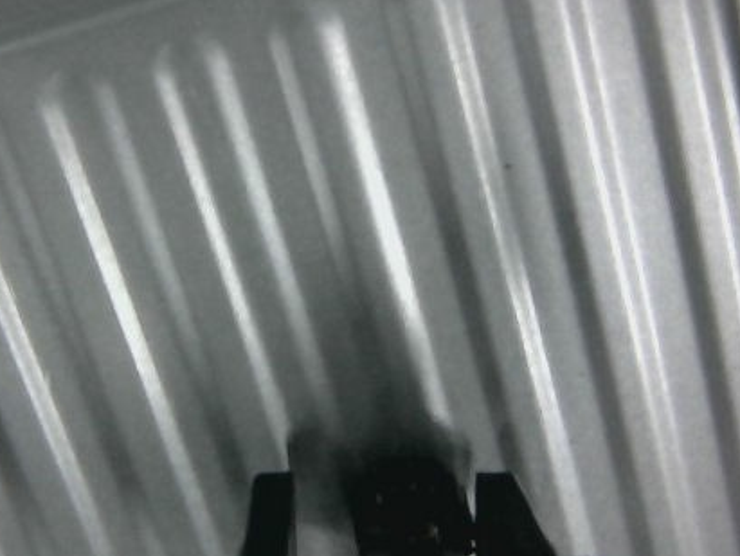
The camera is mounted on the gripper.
1. I need the actual distance from the surface at <442, 531> to the surface at <458, 233>, not the on-screen one. Reply in plain English.
I get 53 millimeters.
2. Depth of the surface at <625, 519> from the viewer? Reply in plain English.
That's 170 millimeters.
3. Checking: how far is the surface at <625, 519> from the surface at <251, 555>? Reply in plain English.
79 millimeters or so.
4. depth of the surface at <665, 243>
Reply in plain English.
Estimated at 155 millimeters.
5. If I'm looking through this camera, how far away is the surface at <175, 438>? Reply in plain English.
159 millimeters from the camera.
6. Say the depth of the surface at <460, 74>. Reply in plain English.
Looks like 144 millimeters.
